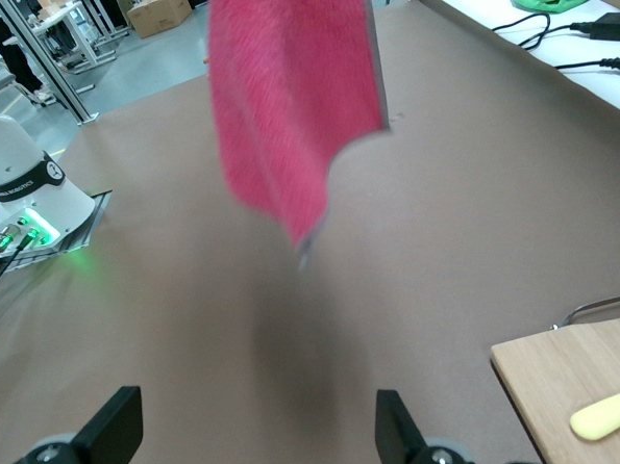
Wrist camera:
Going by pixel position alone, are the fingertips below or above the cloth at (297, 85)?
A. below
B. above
A. below
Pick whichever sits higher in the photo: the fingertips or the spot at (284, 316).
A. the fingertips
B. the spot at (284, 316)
B. the spot at (284, 316)
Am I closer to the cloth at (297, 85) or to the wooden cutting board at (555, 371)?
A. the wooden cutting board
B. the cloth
B. the cloth
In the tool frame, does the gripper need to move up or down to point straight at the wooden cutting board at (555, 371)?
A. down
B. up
A. down
